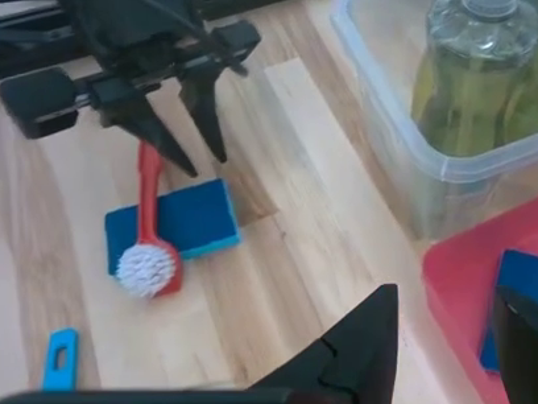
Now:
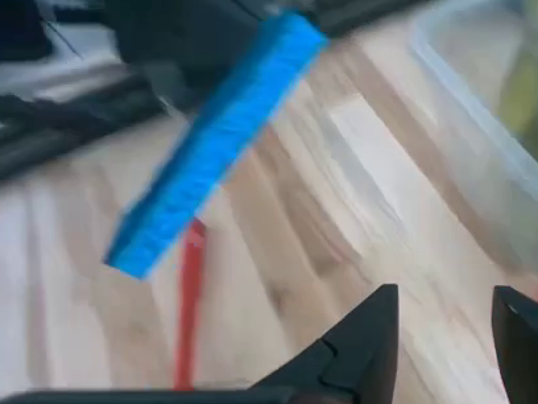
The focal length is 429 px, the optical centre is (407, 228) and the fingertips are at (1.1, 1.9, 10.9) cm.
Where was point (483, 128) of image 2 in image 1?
[386, 108]
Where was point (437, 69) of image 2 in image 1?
[354, 46]
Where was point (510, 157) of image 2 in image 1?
[405, 135]
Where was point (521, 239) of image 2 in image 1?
[421, 207]
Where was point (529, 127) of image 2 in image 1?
[426, 108]
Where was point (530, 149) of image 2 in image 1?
[423, 129]
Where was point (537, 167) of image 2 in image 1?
[425, 145]
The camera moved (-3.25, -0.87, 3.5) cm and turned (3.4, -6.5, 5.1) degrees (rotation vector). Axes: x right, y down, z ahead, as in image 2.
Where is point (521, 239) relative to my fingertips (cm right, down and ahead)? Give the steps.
Same point in image 1: (421, 207)
Lens distortion: small
Corrected for the turn = (421, 207) rotated by (-3.4, 6.5, -5.1) degrees = (469, 229)
Parallax in x = 469 − 521 = -52 px
Pixels from centre = 469 − 407 = 62 px
Depth = (focal length × move right − pixels from centre × move ahead) / parallax = (429 × (-3.25) − 62 × 3.5) / (-52) = (-1394.25 − 217) / (-52) = -1611.25 / (-52) = 31.0 cm
Right of the camera = (x − centre x) × depth / focal length = (521 − 407) × 31.0 / 429 = 8.2 cm
Down from the camera = (y − centre y) × depth / focal length = (239 − 228) × 31.0 / 429 = 0.8 cm
From the fingertips = (right, down, depth) − fingertips = (8.2, 0.8, 31.0) − (1.1, 1.9, 10.9) = (7.1, -1.1, 20.1) cm
Between the fingers? no
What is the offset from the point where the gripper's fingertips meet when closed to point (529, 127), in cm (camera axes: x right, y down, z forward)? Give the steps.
Same point in image 1: (426, 108)
Lens distortion: small
Corrected for the turn = (426, 108) rotated by (-3.4, 6.5, -5.1) degrees = (465, 131)
Parallax in x = 465 − 529 = -64 px
Pixels from centre = 465 − 407 = 58 px
Depth = (focal length × move right − pixels from centre × move ahead) / parallax = (429 × (-3.25) − 58 × 3.5) / (-64) = (-1394.25 − 203) / (-64) = -1597.25 / (-64) = 25.0 cm
Right of the camera = (x − centre x) × depth / focal length = (529 − 407) × 25.0 / 429 = 7.1 cm
Down from the camera = (y − centre y) × depth / focal length = (127 − 228) × 25.0 / 429 = -5.9 cm
From the fingertips = (right, down, depth) − fingertips = (7.1, -5.9, 25.0) − (1.1, 1.9, 10.9) = (6.0, -7.8, 14.1) cm
Between the fingers? no
